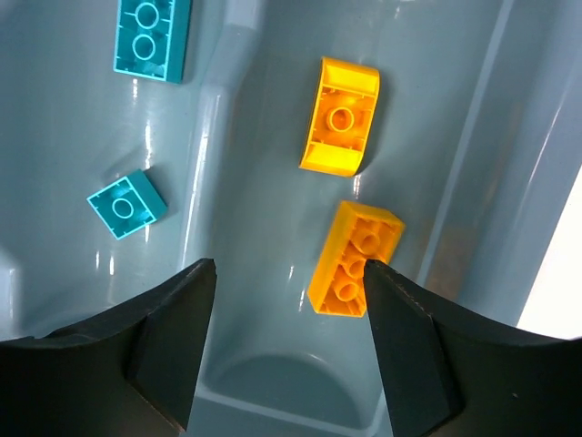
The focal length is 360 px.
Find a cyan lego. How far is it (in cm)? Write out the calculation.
Position in the image: (152, 26)
Edges: (117, 35), (185, 41)
Size in the image = √((185 - 117)² + (41 - 35)²) = 68 px
Physical size ≈ 3.7 cm
Depth = focal length × physical size / size in the image = 360 × 3.7 / 68 = 19.6 cm
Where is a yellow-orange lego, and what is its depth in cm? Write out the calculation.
Position in the image: (348, 90)
Edges: (329, 173), (353, 64)
Size in the image = √((353 - 329)² + (173 - 64)²) = 112 px
Physical size ≈ 5.9 cm
Depth = focal length × physical size / size in the image = 360 × 5.9 / 112 = 19.0 cm
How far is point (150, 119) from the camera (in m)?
0.22
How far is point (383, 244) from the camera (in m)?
0.20
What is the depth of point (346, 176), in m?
0.21
